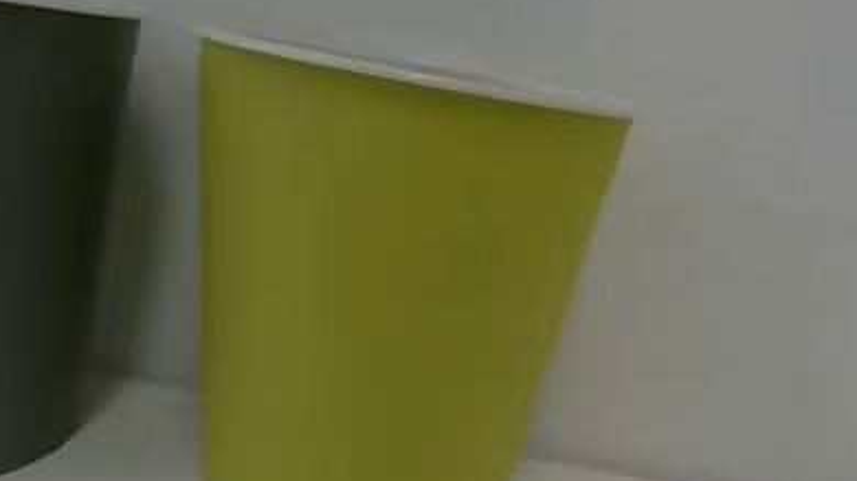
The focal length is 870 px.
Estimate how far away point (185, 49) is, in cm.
48.9
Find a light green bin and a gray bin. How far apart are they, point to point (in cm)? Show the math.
Light green bin: at (381, 321), depth: about 34.9 cm
Gray bin: at (16, 229), depth: about 38.4 cm
Difference across the image: about 17.2 cm
Depth difference = 38.4 - 34.9 = 3.5 cm
Distance = sqrt(difference across the image^2 + depth difference^2) = sqrt(17.2^2 + 3.5^2) = 17.6 cm
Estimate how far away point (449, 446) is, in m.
0.384
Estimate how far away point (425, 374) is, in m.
0.362
